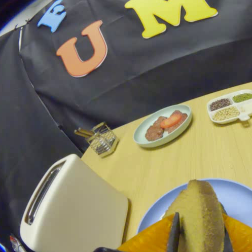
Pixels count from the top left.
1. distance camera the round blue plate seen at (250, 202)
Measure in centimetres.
Roughly 14.4 cm.
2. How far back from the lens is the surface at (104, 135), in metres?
Roughly 0.592 m.
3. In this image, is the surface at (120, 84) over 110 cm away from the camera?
No.
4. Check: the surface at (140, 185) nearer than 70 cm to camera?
Yes.
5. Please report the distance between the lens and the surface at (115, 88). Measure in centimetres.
Roughly 81.0 cm.
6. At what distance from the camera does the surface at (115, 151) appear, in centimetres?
Roughly 58.7 cm.
